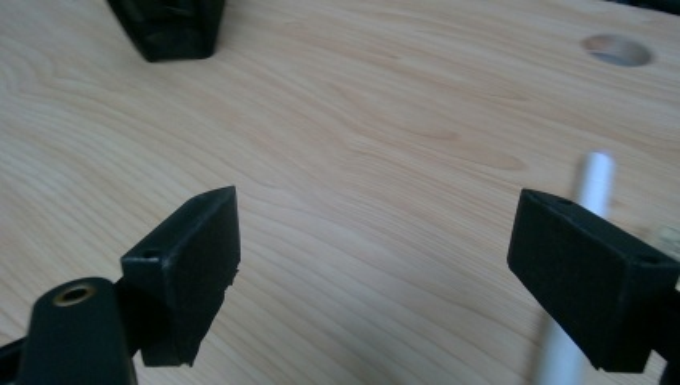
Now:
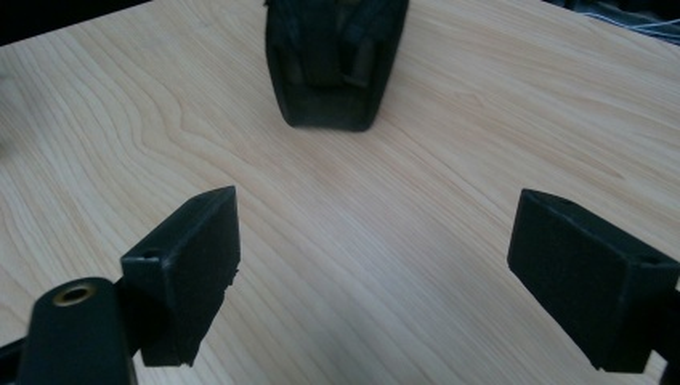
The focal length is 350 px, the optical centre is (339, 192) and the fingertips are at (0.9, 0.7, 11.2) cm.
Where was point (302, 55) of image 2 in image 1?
out of view
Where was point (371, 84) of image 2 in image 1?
[198, 14]
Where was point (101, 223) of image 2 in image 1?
out of view
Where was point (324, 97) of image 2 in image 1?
[166, 31]
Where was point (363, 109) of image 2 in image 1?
[201, 38]
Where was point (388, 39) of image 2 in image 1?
out of view
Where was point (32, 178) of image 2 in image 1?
out of view
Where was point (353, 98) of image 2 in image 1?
[190, 29]
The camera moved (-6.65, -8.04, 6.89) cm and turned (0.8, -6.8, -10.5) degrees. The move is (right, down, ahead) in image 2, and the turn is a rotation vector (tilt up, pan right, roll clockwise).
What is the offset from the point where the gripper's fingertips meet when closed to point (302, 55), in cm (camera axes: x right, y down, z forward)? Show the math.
Same point in image 1: out of view, so can't triangulate
Depth ≈ 18.0 cm
Right of the camera = (x - centre x) × depth / focal length = (302 - 339) × 18.0 / 350 = -1.9 cm
Down from the camera = (y - centre y) × depth / focal length = (55 - 192) × 18.0 / 350 = -7.0 cm
From the fingertips = (right, down, depth) - fingertips = (-1.9, -7.0, 18.0) - (0.9, 0.7, 11.2) = (-2.8, -7.7, 6.8) cm
Between the fingers? no
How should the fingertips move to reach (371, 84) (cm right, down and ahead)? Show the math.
Same point in image 1: (198, 14)
Lens distortion: small
Without the rotation = (198, 14) rotated by (-0.8, 6.8, 10.5) degrees = (277, 8)
Shift in x = 277 - 371 = -94 px
Pixels from centre = 277 - 339 = -62 px
Depth = (focal length × move right - pixels from centre × move ahead) / shift = (350 × (-6.65) - (-62) × 6.89) / (-94) = (-2327.5 - (-427.18)) / (-94) = -1900.32 / (-94) = 20.2 cm
Right of the camera = (x - centre x) × depth / focal length = (371 - 339) × 20.2 / 350 = 1.8 cm
Down from the camera = (y - centre y) × depth / focal length = (84 - 192) × 20.2 / 350 = -6.2 cm
From the fingertips = (right, down, depth) - fingertips = (1.8, -6.2, 20.2) - (0.9, 0.7, 11.2) = (0.9, -6.9, 9.0) cm
Between the fingers? no
